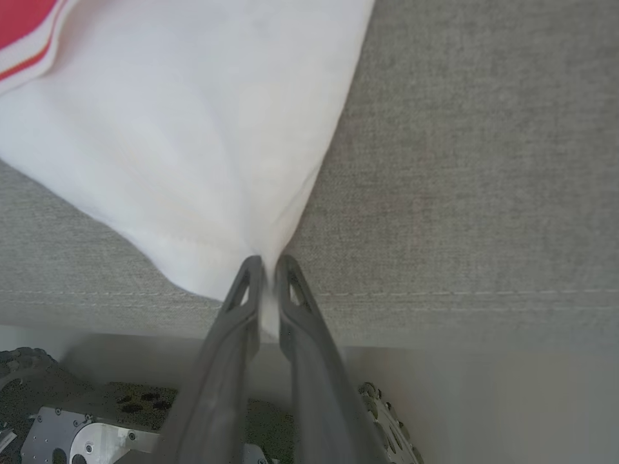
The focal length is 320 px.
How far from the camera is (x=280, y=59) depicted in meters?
0.086

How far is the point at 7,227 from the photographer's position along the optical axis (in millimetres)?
116

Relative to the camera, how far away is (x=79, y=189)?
4.03 inches

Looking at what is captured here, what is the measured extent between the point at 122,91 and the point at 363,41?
2.91 inches

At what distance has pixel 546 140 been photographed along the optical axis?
88mm

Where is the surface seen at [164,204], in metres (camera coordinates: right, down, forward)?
(-0.049, -0.009, 0.104)

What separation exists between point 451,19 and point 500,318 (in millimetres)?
90

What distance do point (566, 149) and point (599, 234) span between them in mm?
26

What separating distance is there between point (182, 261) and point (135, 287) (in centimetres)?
3.0

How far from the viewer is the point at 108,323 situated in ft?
0.450

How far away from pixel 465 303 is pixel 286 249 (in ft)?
0.195

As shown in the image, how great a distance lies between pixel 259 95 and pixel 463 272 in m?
0.081

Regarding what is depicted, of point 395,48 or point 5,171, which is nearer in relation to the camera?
point 395,48

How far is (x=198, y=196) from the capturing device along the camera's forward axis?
102 millimetres

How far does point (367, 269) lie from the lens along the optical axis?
104 mm

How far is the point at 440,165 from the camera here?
0.305 ft

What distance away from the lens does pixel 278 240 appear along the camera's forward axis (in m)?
0.103

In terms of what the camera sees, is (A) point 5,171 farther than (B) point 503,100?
Yes

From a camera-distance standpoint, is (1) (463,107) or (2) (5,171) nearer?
(1) (463,107)

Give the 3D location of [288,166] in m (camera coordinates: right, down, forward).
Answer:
(-0.006, -0.020, 0.094)

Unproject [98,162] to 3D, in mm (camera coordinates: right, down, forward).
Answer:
(-71, -24, 99)
